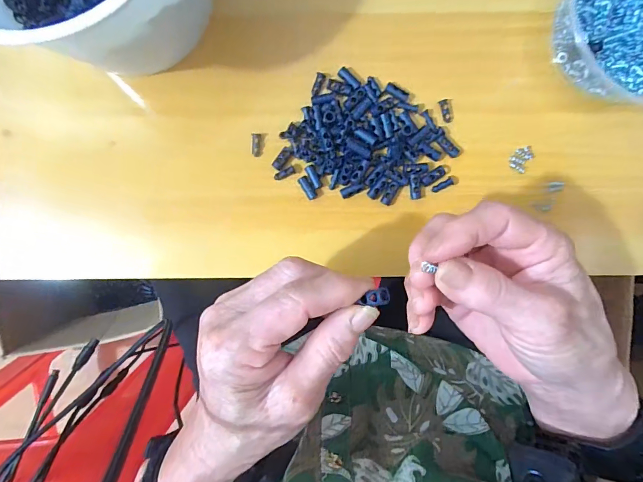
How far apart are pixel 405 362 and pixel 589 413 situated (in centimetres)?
15.4

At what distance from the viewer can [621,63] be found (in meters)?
0.266

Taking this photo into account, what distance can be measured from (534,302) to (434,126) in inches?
6.11

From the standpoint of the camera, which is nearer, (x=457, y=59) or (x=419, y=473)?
(x=419, y=473)

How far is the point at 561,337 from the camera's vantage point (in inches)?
6.87

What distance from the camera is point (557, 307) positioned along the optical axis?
0.572ft

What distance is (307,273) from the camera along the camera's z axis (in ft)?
0.604

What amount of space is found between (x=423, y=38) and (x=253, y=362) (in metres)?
0.278

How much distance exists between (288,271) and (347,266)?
123 mm

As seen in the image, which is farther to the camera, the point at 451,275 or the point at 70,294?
the point at 70,294

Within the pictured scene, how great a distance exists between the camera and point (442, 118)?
28.3 centimetres

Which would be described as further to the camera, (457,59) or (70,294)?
(70,294)

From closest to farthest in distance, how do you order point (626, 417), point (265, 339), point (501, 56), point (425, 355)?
point (265, 339)
point (626, 417)
point (501, 56)
point (425, 355)

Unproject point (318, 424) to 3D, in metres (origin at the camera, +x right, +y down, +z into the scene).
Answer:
(-0.002, 0.132, 0.268)

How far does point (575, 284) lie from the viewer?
186mm

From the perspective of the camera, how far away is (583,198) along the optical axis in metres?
0.287

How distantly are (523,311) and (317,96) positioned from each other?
0.656 ft

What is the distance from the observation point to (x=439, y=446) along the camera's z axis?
270 mm

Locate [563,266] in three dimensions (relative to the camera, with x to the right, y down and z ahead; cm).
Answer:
(12.2, 1.3, 18.8)

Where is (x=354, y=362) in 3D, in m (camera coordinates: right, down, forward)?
(0.032, 0.116, 0.357)

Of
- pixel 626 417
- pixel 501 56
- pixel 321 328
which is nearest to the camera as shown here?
pixel 321 328

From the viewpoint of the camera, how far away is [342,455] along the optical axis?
249 mm

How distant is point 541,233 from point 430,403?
190 mm
